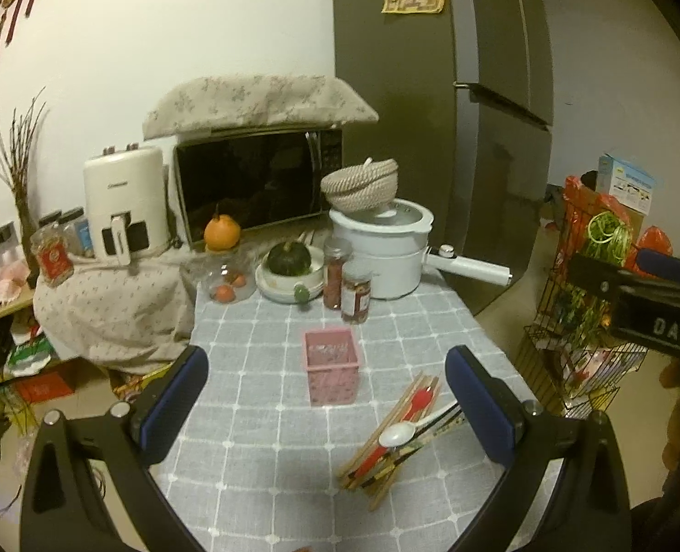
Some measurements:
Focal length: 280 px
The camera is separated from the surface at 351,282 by 521 mm.
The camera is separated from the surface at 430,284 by 685 mm.
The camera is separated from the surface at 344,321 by 572 mm.
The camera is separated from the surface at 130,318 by 552 mm.
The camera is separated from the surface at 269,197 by 673 mm.
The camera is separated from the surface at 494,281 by 547 mm.
